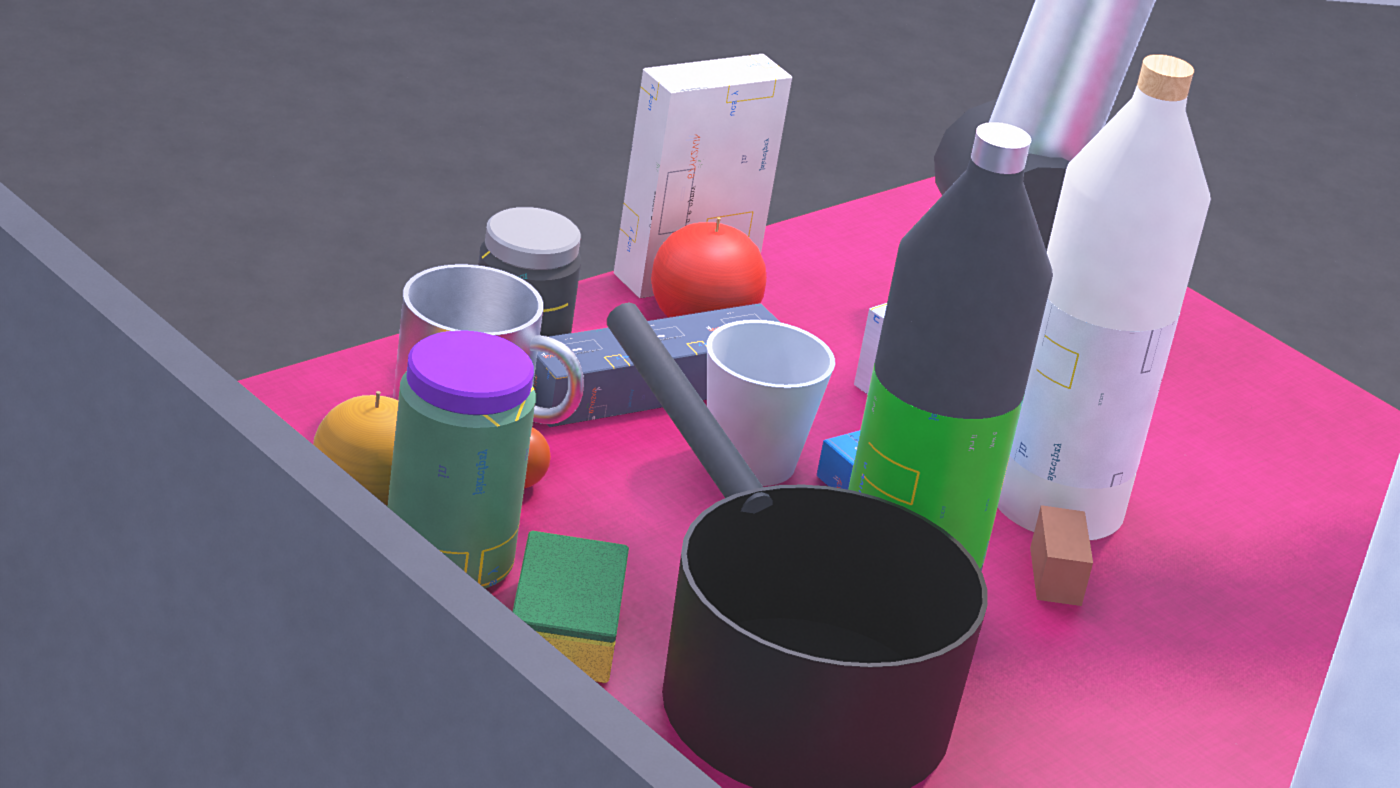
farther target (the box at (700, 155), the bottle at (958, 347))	The box
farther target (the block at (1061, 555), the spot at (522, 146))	The spot at (522, 146)
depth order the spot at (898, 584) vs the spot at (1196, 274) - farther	The spot at (1196, 274)
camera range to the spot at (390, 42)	3.72 meters
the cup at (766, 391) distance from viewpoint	1.67 meters
